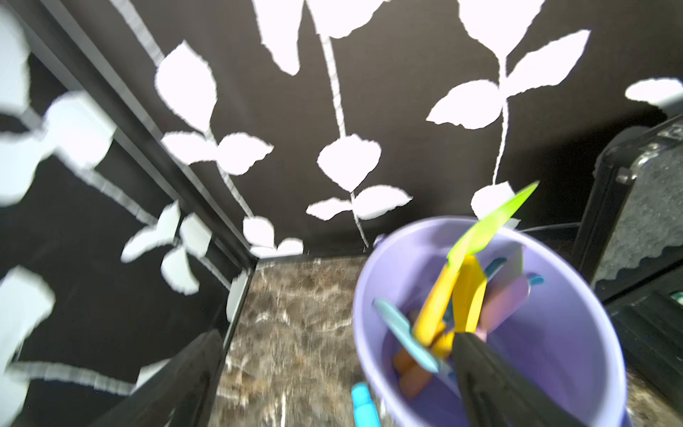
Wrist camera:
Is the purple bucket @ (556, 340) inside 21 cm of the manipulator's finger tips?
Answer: no
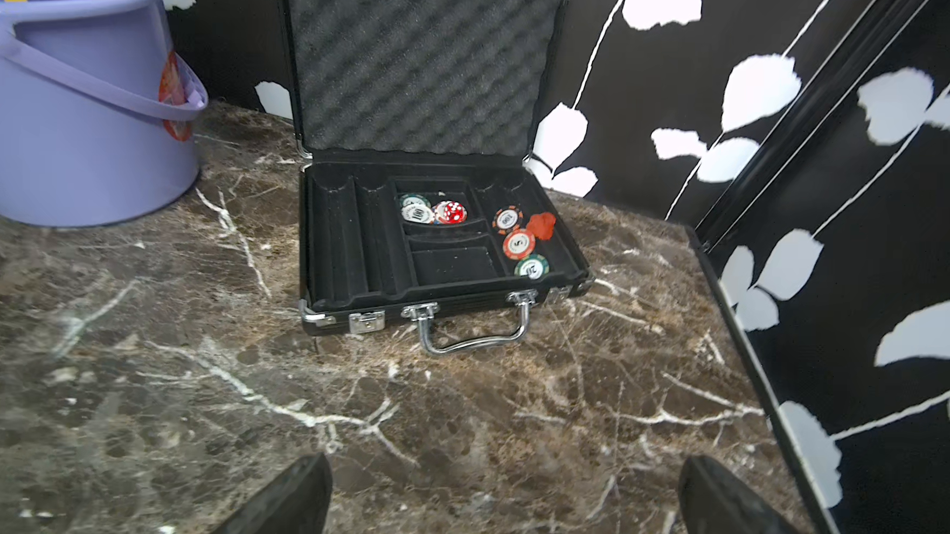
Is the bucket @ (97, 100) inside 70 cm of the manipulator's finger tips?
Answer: yes
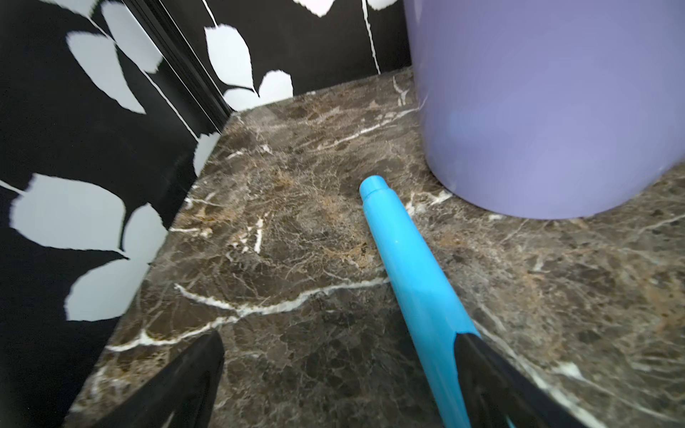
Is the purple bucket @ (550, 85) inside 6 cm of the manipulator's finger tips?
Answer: no
